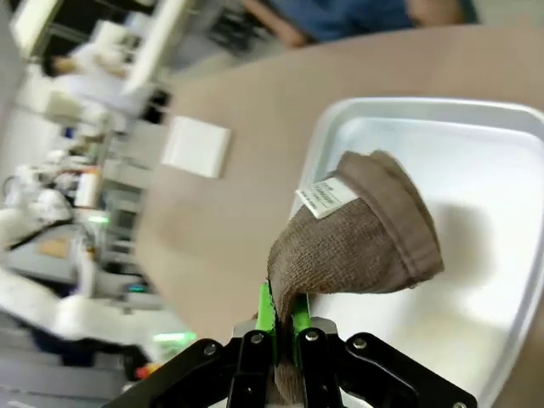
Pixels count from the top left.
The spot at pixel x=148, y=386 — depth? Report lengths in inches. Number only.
3.1
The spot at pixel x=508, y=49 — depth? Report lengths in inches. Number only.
9.1
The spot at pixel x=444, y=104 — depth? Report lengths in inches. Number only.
10.7
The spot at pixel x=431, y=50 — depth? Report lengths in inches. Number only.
12.2
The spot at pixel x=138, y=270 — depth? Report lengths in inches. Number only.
87.3
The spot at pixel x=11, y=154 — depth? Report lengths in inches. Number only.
157.1
